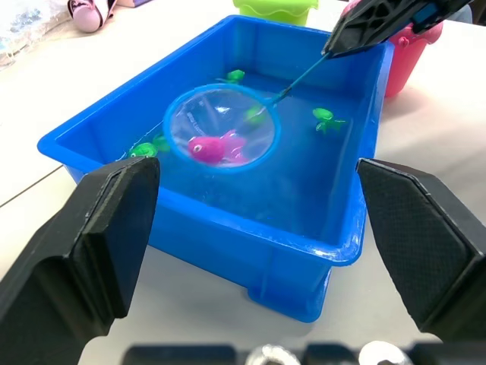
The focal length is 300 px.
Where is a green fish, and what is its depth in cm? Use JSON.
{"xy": [142, 148], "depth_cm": 24.5}
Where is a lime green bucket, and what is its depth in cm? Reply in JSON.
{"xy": [292, 11], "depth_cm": 35.5}
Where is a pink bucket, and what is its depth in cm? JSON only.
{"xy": [411, 45], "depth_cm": 28.6}
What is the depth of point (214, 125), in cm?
21.5
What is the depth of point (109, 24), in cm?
52.5
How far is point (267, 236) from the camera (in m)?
0.13
